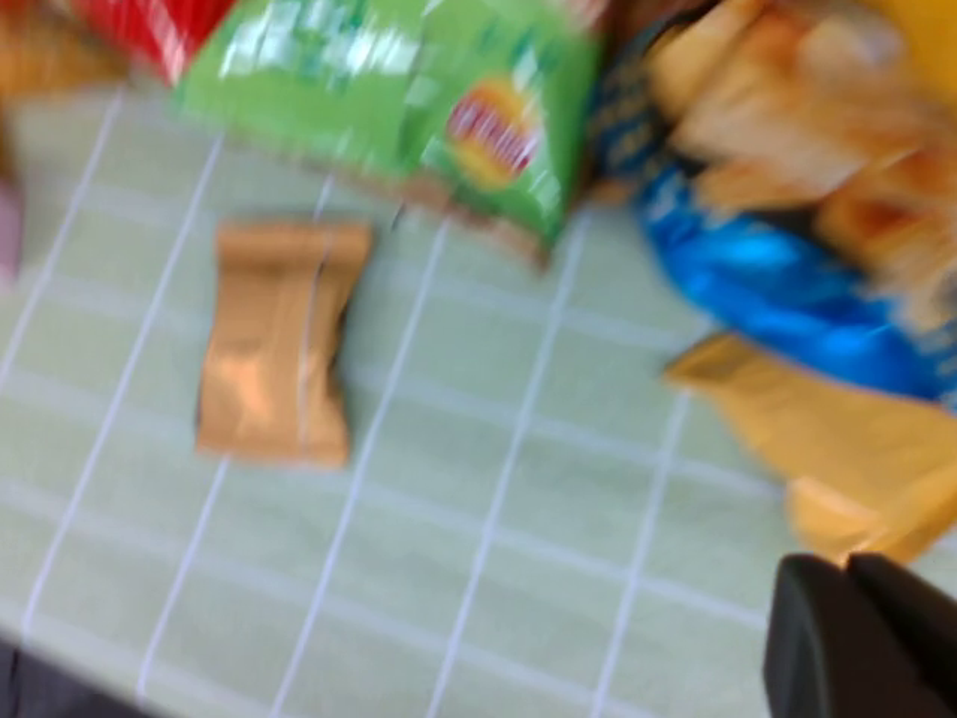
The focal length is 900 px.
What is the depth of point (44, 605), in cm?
31.1
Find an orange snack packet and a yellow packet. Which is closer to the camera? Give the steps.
Orange snack packet: at (271, 392), depth ≈ 29.7 cm
Yellow packet: at (865, 459), depth ≈ 25.6 cm
Compare the depths: 25.6 < 29.7
Answer: yellow packet
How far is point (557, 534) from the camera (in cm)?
29.0
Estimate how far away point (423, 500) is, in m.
0.299
